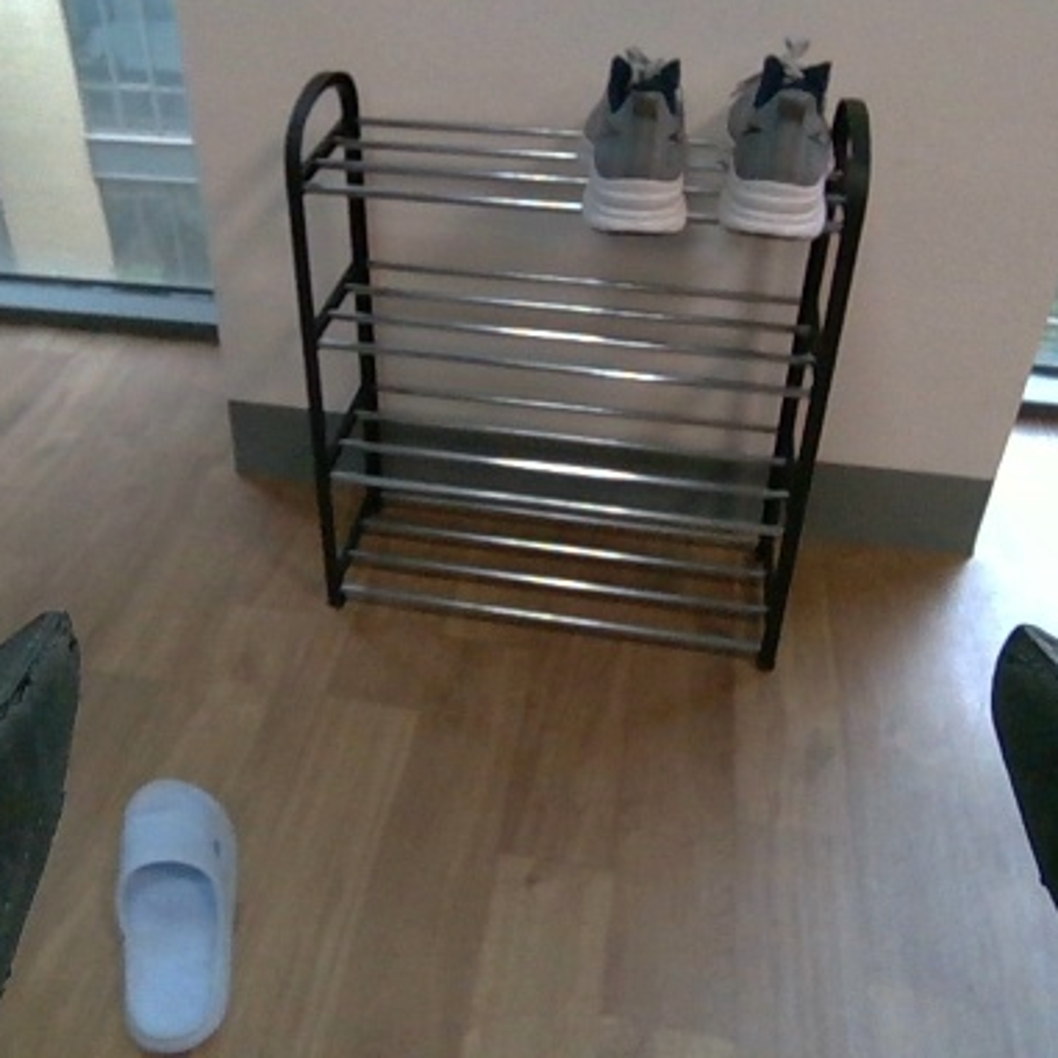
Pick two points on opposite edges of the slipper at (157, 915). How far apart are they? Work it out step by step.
Physical span ≈ 9.2 cm
Endpoints: (117, 914), (233, 918)
Span in pixels = sqrt((233 - 117)^2 + (918 - 914)^2) = 116 px
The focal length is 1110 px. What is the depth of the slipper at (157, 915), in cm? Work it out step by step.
Depth = focal length * physical span / span in pixels = 1110 * 9.2 / 116 = 88.0 cm
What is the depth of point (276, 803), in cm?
96.7
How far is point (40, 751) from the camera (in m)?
0.090
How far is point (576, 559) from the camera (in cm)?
122.1
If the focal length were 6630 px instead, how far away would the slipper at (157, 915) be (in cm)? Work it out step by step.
Depth = focal length * physical span / span in pixels = 6630 * 9.2 / 116 = 525.8 cm
